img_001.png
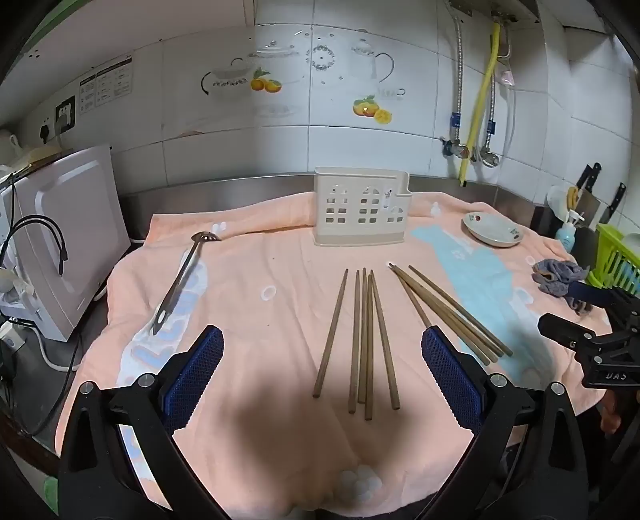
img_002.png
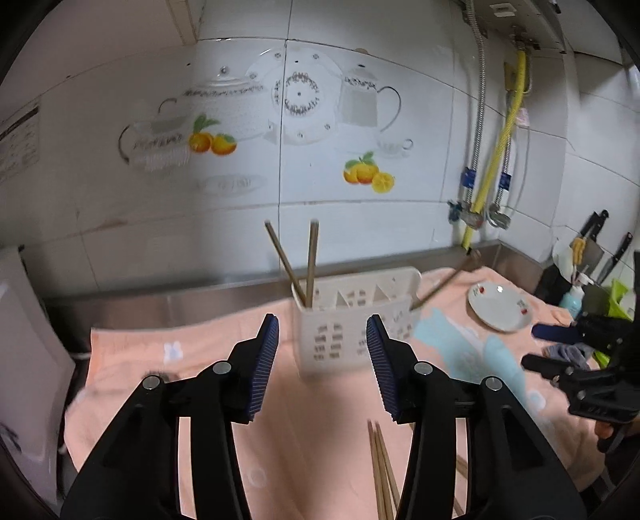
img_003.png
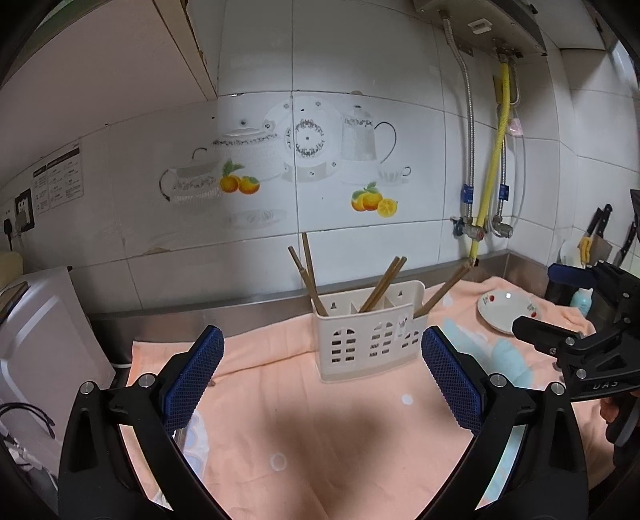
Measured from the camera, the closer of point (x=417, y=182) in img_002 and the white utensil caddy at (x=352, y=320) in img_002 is the white utensil caddy at (x=352, y=320) in img_002.
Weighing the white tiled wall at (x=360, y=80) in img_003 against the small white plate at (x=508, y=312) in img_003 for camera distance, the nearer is the white tiled wall.
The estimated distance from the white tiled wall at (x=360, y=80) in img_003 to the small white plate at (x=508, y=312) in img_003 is 63.0 cm.
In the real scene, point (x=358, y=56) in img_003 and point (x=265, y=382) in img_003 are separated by 60.7 cm, point to point.
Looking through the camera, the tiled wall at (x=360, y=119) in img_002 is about 32.9 cm away.
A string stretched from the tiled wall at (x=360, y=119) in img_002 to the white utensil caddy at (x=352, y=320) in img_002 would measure 28.8 cm.
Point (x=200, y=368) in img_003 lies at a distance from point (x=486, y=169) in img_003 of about 68.0 cm.
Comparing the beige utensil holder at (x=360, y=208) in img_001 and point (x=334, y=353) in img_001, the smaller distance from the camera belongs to point (x=334, y=353) in img_001.
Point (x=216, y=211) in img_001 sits 50.1 cm from the camera.
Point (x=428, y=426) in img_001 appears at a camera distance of 18.2 cm.
